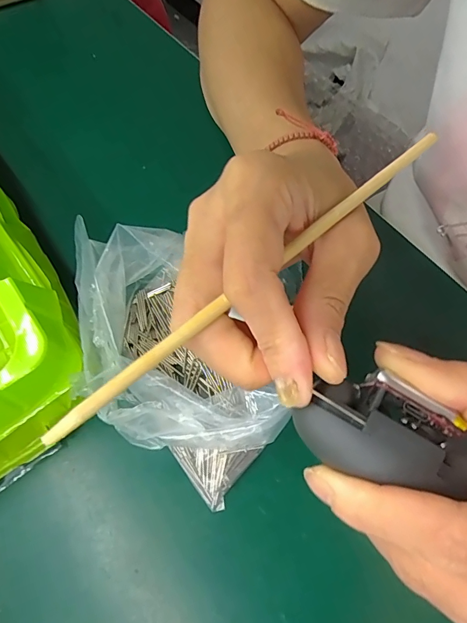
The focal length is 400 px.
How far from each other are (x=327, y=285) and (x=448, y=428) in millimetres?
62

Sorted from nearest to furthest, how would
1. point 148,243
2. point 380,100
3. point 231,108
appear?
point 148,243
point 231,108
point 380,100

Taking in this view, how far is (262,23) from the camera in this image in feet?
0.894

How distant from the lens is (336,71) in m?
1.022

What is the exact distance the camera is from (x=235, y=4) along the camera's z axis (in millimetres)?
282

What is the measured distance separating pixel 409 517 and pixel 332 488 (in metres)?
0.025

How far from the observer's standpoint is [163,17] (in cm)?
98.6

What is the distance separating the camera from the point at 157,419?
0.584 feet

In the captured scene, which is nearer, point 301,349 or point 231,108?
point 301,349

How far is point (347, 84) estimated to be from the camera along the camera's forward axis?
0.934 metres

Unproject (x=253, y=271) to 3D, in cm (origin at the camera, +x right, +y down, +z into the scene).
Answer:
(0.6, -1.2, 12.1)

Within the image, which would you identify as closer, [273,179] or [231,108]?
[273,179]

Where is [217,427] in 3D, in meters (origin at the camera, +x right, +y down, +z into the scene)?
(-0.007, 0.052, 0.179)

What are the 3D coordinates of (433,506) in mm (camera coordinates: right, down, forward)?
(56, 55, 113)

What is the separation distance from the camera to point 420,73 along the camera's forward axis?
27.88 inches

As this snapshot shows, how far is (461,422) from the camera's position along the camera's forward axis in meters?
0.136

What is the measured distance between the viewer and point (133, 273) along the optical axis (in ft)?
0.742

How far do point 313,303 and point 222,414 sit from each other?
0.234 ft

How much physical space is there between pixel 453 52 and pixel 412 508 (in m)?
0.230

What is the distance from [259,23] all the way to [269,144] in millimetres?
123

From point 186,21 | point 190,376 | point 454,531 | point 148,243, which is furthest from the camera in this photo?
point 186,21

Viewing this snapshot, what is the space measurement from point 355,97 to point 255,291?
3.313 ft

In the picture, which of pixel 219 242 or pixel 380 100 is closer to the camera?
pixel 219 242
